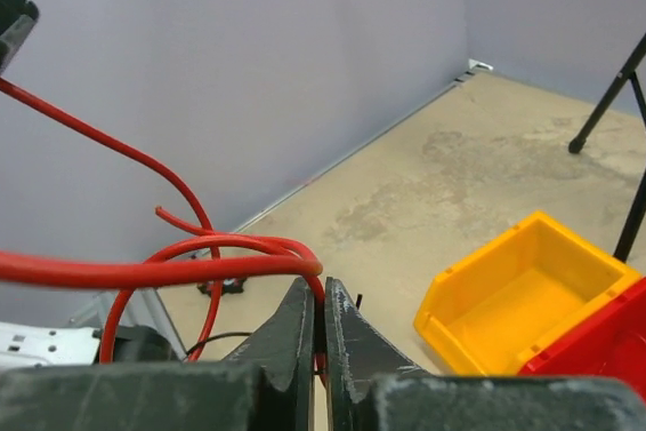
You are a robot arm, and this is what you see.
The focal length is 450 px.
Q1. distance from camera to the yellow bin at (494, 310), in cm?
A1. approx. 49.9 centimeters

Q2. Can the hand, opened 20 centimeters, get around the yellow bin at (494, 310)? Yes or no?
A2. yes

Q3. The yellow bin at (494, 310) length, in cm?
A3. approx. 18.1 centimeters

